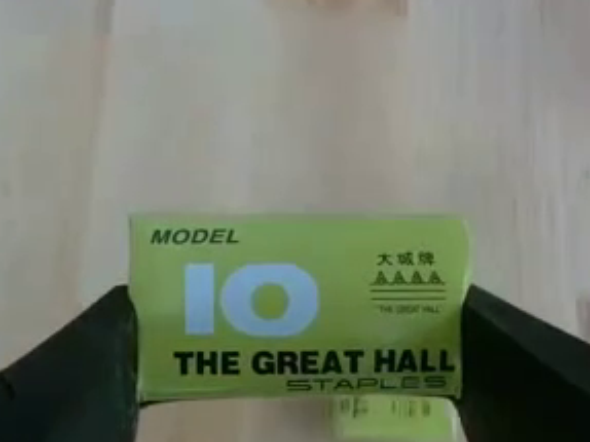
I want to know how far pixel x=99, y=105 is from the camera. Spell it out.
one hundred eighty-one millimetres

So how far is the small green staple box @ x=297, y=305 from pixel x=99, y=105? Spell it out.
one hundred ten millimetres

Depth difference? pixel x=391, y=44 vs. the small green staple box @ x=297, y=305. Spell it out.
one hundred one millimetres

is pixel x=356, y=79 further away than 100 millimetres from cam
yes

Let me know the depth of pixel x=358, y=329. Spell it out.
ninety-six millimetres

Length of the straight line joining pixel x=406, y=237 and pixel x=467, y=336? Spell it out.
eighteen millimetres

